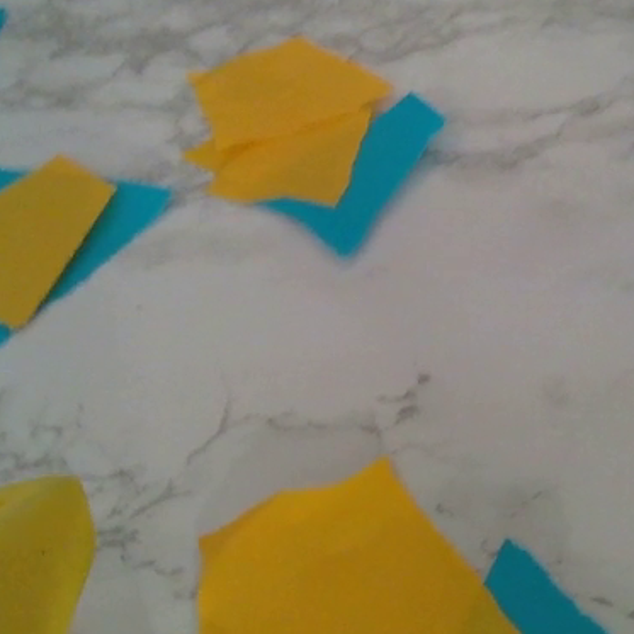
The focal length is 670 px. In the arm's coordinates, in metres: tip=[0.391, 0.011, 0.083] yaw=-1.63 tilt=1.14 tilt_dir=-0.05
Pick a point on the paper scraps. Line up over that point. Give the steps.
Paper scraps: pixel (281, 123)
Spot straight below the gripper: (429, 627)
Offset right in the image ~ -0.054 m
Offset up in the image ~ 0.167 m
Image right, in the arm's axes = (cos(yaw), sin(yaw)) = (cos(-1.63), sin(-1.63)) = (-0.059, -0.998)
Image up, in the arm's axes = (-sin(yaw), cos(yaw)) = (0.998, -0.059)
Move = offset right * image right + offset up * image up = -0.054 * (-0.059, -0.998) + 0.167 * (0.998, -0.059) = (0.170, 0.044) m
Target = tip + move = (0.391, 0.011) + (0.170, 0.044) = (0.561, 0.055) m
Distance to move = sqrt(0.170**2 + 0.044**2) = 0.176 m
Lined up before moving (within 0.02 m)? 0.176 >= 0.02, so no
